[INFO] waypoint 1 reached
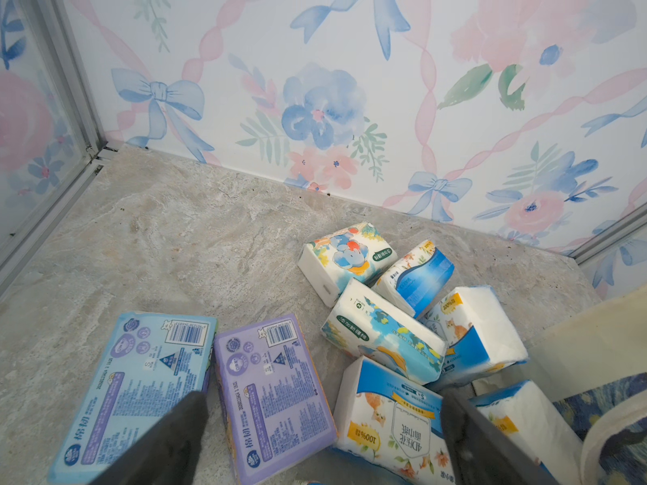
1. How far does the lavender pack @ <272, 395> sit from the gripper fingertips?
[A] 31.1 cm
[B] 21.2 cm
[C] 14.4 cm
B
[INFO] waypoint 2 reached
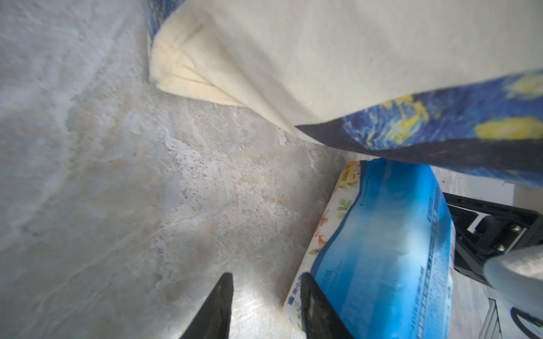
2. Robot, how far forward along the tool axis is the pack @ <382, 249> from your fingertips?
1.5 cm
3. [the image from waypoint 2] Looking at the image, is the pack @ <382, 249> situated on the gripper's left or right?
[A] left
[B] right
B
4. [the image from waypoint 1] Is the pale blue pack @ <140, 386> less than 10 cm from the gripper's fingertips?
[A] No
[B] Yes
A
